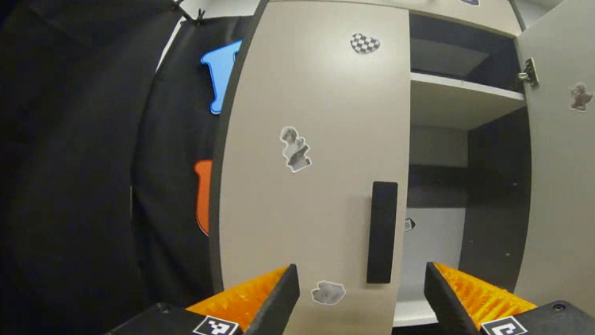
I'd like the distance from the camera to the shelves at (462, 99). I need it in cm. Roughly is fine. 35 cm
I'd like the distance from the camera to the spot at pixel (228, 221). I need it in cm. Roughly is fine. 33 cm
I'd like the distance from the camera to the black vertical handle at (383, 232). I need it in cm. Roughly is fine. 27 cm
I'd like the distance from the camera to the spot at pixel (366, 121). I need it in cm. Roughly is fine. 31 cm
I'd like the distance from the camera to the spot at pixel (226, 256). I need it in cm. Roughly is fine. 32 cm
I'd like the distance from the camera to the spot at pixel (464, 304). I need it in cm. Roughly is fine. 8 cm
